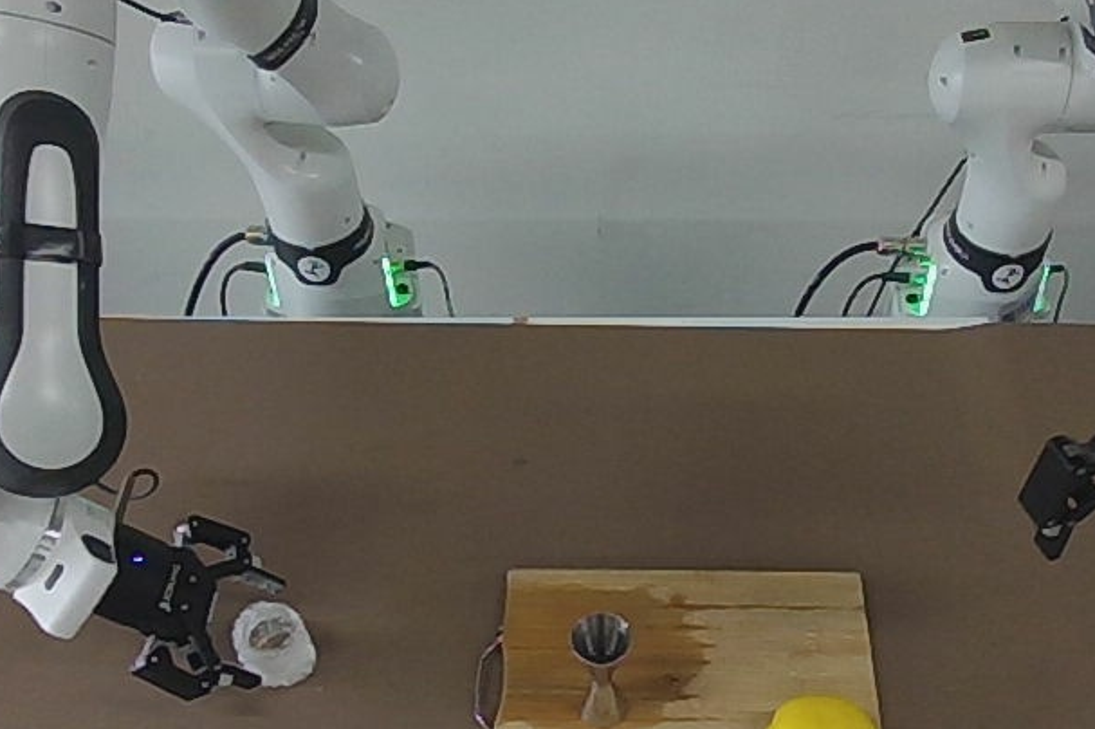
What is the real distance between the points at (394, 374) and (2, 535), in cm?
48.4
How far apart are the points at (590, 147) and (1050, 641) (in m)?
1.157
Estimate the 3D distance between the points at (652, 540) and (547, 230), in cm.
102.0
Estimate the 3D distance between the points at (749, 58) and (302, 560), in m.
1.085
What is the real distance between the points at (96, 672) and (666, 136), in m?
1.216
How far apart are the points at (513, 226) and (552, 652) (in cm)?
115.3
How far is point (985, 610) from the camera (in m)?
1.029
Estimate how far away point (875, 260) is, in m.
1.433
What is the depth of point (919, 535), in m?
1.078
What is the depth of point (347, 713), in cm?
95.9
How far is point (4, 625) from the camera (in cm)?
100.5
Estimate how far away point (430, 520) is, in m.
1.080
